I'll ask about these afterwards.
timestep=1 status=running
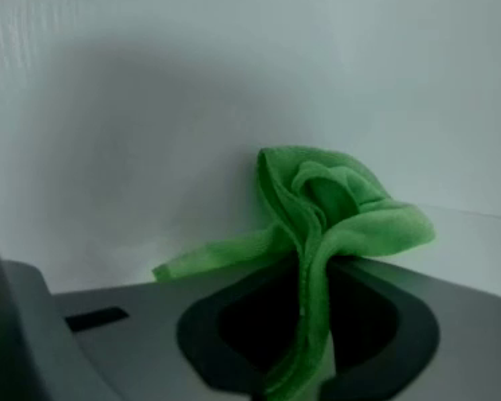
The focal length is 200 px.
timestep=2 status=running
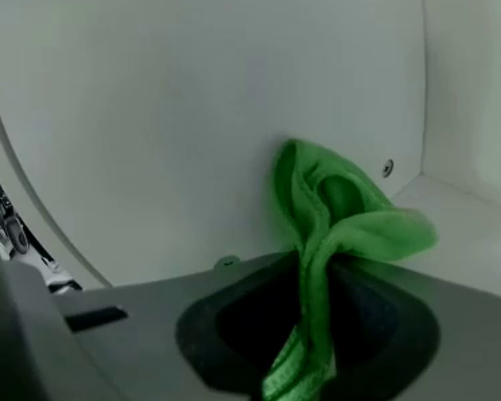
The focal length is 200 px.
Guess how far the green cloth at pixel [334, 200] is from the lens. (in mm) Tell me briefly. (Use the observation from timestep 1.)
Close to 104 mm.
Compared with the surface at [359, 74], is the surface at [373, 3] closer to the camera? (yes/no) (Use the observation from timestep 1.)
yes
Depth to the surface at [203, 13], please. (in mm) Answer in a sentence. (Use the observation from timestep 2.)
It's 54 mm away.
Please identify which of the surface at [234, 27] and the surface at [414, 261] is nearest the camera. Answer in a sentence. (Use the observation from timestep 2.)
It's the surface at [234, 27].
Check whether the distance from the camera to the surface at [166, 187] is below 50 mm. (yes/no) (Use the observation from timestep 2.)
no
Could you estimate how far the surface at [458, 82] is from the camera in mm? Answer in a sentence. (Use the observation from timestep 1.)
That's 67 mm.
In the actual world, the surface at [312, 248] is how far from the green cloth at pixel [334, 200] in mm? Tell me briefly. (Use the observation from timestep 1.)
approx 28 mm
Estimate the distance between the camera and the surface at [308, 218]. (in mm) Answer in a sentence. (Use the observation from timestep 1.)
That's 104 mm.
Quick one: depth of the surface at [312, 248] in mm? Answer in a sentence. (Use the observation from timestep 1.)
The camera is 101 mm from the surface at [312, 248].
